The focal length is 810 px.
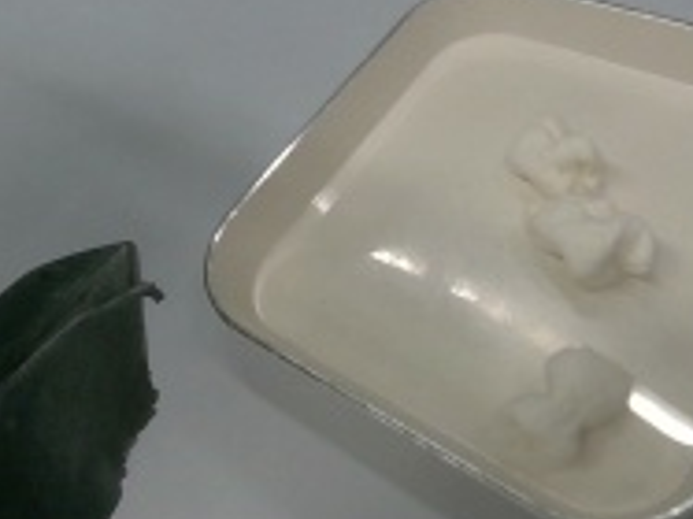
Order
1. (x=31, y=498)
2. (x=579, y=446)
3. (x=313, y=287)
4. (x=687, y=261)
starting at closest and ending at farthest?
(x=31, y=498) → (x=579, y=446) → (x=687, y=261) → (x=313, y=287)

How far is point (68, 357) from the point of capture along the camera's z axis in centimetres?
7.4

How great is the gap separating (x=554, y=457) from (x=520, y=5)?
0.15m

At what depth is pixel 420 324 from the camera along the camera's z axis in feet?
0.73

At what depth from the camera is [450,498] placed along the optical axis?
0.637 feet

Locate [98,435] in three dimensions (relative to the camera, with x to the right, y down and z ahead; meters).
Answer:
(-0.024, 0.017, 0.079)

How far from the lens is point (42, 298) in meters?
0.08

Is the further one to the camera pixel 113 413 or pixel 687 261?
pixel 687 261

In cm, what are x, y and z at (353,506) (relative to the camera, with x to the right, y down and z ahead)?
(0.2, 6.1, 20.0)

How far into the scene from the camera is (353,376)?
0.22 metres

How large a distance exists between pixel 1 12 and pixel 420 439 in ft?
1.00

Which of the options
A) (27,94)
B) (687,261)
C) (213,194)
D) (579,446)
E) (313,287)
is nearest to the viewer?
(579,446)

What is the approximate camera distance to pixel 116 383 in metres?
0.08

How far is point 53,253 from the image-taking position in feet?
0.92

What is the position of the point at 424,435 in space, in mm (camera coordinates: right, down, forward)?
(19, 42, 193)

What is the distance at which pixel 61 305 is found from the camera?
0.08 metres

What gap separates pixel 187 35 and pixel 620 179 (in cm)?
19.0

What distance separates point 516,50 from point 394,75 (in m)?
0.04

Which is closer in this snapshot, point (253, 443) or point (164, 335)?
point (253, 443)

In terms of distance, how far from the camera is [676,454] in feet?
0.60

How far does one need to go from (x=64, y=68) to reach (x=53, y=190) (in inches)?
2.77

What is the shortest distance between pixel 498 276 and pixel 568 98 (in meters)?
0.07

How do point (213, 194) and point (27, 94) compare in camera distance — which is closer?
point (213, 194)
